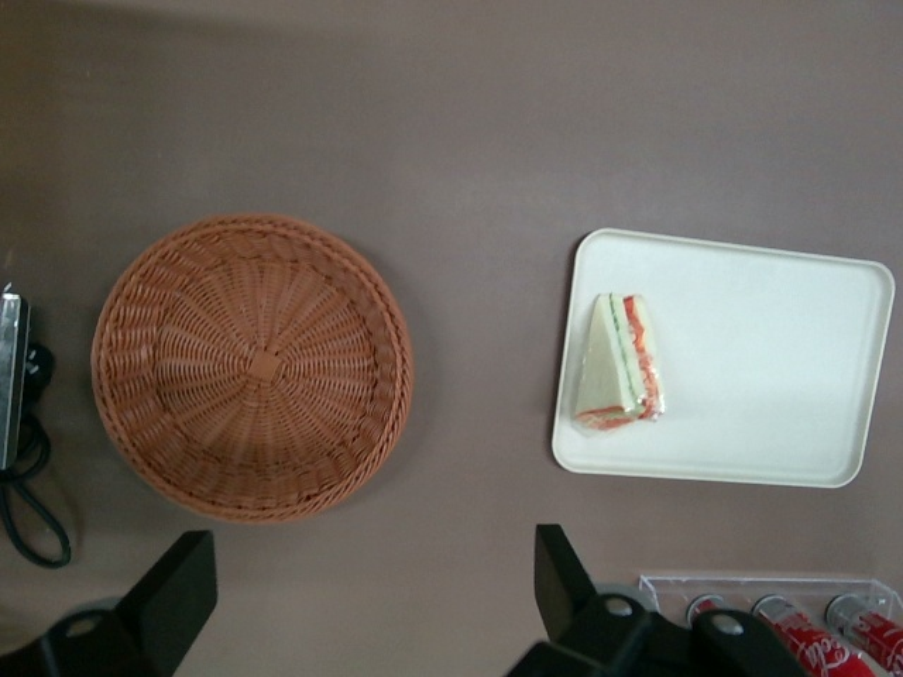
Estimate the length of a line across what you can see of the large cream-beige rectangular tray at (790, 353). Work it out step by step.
Actual size ≈ 26.7 cm
Edges: (708, 479), (737, 245)
Size in pixels = √((737 − 708)² + (479 − 245)²) = 236 px
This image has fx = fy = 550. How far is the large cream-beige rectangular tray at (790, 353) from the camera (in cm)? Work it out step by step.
Distance = focal length × actual size ÷ size in pixels = 550 × 26.7 ÷ 236 = 62.2 cm
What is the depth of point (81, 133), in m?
0.520
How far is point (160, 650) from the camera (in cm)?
10.9
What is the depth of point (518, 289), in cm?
58.2
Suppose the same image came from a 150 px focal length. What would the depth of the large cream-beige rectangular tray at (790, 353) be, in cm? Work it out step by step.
Distance = focal length × actual size ÷ size in pixels = 150 × 26.7 ÷ 236 = 17.0 cm
